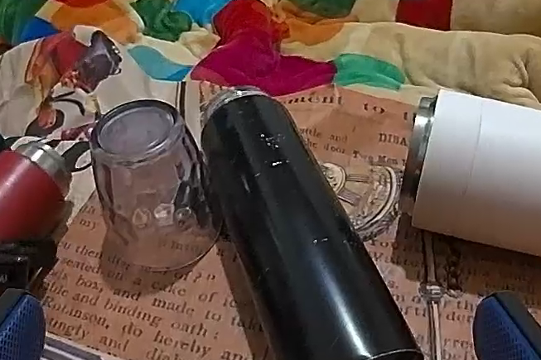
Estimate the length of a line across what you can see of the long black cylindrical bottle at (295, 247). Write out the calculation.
True size ≈ 5.7 cm
Edges: (244, 271), (349, 223)
Apparent size = sqrt((349 - 244)^2 + (271 - 223)^2) = 115 px
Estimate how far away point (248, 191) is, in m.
0.275
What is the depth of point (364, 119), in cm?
50.7
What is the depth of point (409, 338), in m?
0.203
